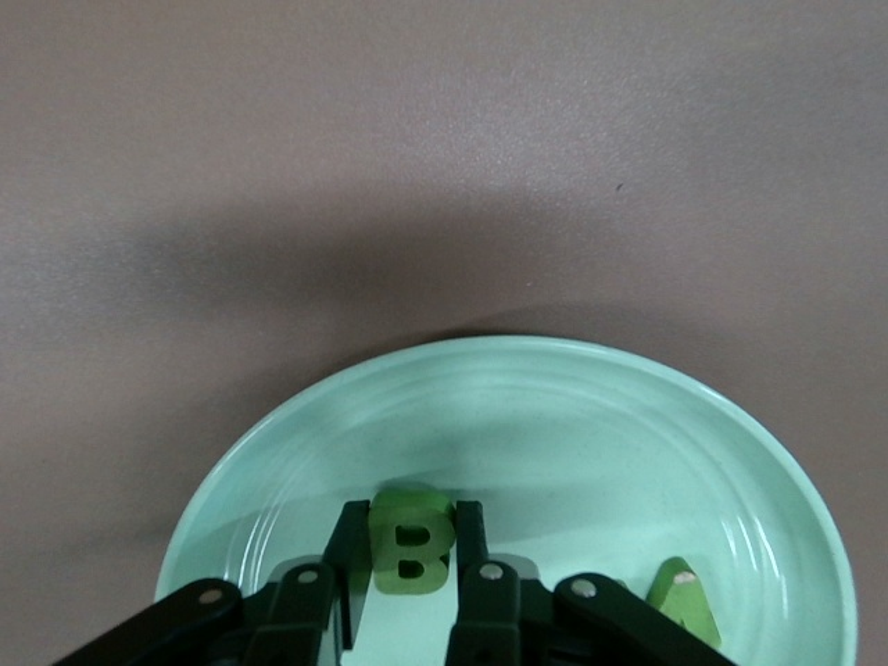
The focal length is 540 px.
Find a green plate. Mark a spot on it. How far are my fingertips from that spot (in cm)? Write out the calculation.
Where the fingertips would meet: pixel (411, 530), depth ≈ 16.4 cm
Green plate: pixel (605, 464), depth ≈ 16.0 cm
Ahead = object depth - fingertip depth = 16.0 - 16.4 = -0.4 cm
Right of the fingertips ≈ 5.8 cm
Down from the fingertips ≈ -2.1 cm
Straight-line distance = √(ahead² + right² + down²) = √((-0.4)² + 5.8² + (-2.1)²) = 6.2 cm
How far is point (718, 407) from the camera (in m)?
0.135
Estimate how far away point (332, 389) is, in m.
0.137
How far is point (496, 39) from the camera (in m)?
0.138
